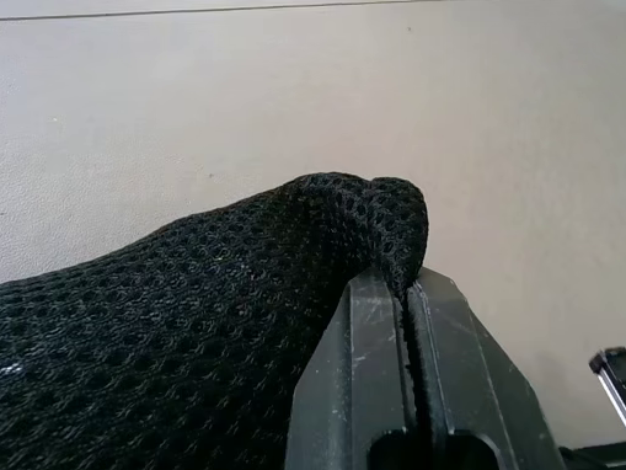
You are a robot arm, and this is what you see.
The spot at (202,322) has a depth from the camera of 8.6cm.
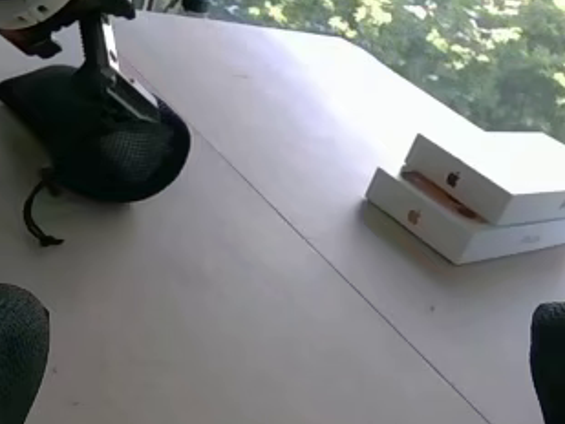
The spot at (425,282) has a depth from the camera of 47.2cm.
